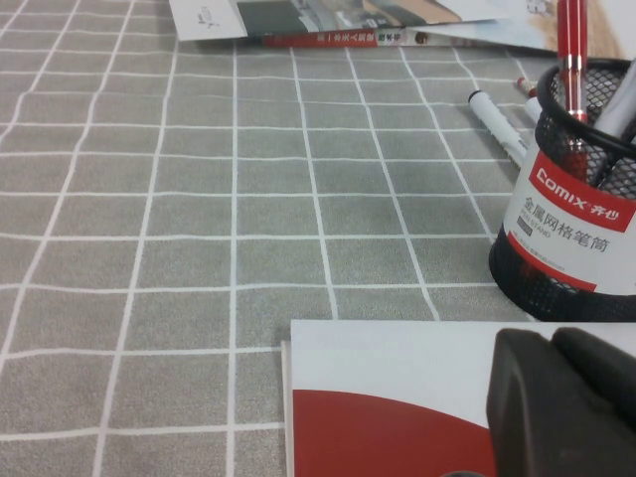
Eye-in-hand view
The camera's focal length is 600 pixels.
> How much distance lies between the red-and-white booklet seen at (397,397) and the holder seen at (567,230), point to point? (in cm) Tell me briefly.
Around 10.3 centimetres.
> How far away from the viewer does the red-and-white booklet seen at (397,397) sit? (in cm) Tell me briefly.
24.9 centimetres, roughly.
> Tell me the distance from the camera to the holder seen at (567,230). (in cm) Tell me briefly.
Roughly 26.2 centimetres.
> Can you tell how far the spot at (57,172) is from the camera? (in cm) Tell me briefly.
About 36.1 centimetres.
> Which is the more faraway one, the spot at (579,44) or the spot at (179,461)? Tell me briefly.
Probably the spot at (579,44).
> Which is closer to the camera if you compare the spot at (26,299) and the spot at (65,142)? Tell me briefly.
That would be the spot at (26,299).
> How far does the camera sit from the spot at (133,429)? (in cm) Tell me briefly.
It's about 23.7 centimetres away.
